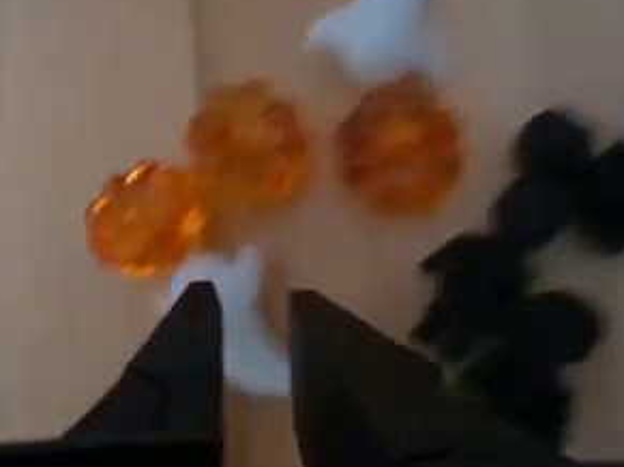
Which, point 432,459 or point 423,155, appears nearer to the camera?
point 432,459

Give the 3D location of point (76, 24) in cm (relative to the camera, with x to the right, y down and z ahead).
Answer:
(-5.3, -4.7, 14.8)

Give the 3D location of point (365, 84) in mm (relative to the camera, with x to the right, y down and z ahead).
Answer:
(10, -29, 136)

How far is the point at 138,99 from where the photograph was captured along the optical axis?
0.14m

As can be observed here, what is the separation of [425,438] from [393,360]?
1.7cm

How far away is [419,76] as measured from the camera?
0.440 ft

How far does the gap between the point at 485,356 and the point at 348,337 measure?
1.61 inches

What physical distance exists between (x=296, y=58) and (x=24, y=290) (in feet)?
0.25

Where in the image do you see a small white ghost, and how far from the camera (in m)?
[241,290], 0.128 m

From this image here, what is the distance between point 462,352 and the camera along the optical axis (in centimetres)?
12.3

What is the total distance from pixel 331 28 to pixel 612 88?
5.1 cm

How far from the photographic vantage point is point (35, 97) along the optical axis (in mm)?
148

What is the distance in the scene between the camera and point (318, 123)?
0.14 meters

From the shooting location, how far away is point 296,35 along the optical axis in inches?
5.50

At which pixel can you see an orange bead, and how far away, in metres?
[153, 217], 0.128 metres

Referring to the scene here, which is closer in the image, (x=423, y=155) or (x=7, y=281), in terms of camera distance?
(x=423, y=155)

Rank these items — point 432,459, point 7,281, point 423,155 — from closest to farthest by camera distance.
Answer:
point 432,459
point 423,155
point 7,281

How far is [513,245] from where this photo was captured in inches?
4.71

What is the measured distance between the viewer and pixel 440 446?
6.5 centimetres
